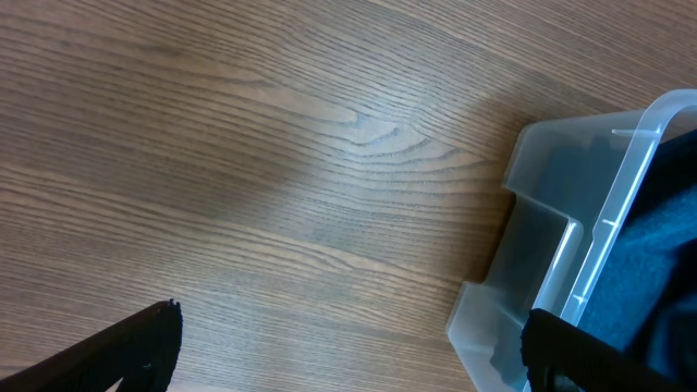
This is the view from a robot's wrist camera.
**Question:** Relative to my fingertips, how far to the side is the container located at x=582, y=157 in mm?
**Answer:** right 169mm

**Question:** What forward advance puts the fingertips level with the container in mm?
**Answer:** 173mm

